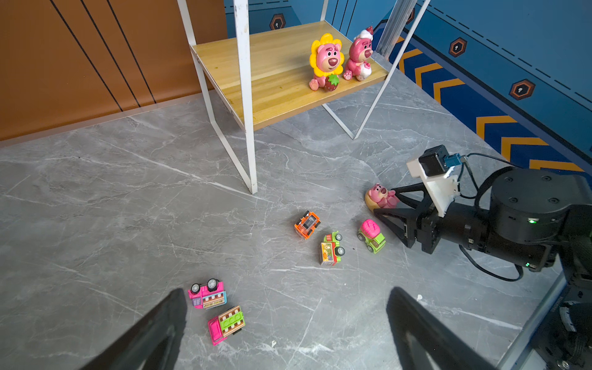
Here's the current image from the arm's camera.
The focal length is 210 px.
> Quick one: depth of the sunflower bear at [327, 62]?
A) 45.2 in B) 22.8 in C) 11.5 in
C
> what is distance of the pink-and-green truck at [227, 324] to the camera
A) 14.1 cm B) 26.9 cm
B
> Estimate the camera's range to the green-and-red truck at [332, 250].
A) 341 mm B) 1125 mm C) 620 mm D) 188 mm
A
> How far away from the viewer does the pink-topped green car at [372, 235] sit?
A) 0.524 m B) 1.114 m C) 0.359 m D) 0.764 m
C
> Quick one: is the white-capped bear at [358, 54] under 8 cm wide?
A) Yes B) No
A
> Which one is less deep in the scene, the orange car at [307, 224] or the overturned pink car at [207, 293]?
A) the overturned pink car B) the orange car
A
